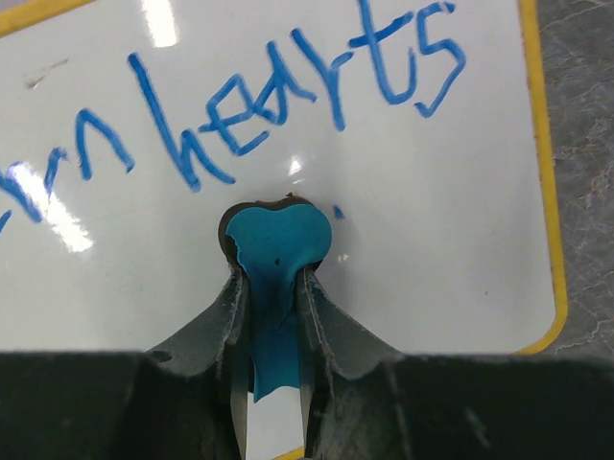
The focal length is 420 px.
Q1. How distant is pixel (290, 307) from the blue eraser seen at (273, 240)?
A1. 2.4 centimetres

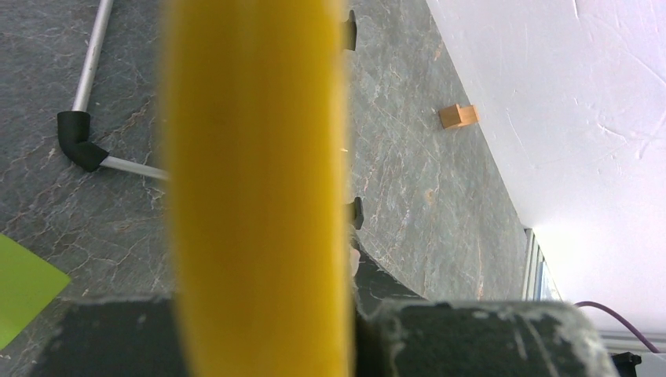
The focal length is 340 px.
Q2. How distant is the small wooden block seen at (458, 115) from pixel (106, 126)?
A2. 38.7 centimetres

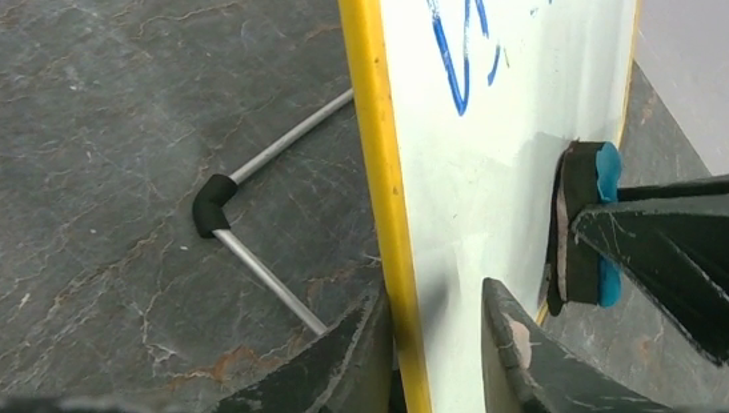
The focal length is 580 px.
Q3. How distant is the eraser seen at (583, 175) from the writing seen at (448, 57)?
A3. 12.8 centimetres

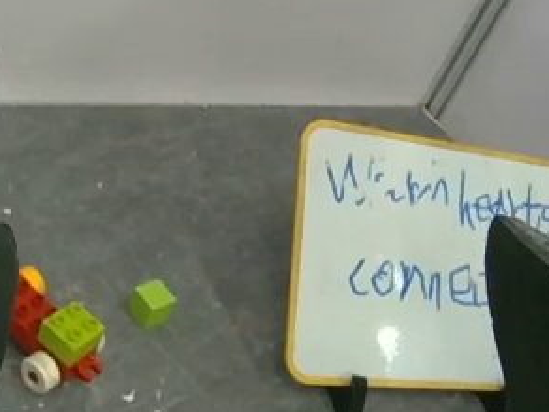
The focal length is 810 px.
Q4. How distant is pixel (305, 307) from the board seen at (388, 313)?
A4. 7.7 centimetres

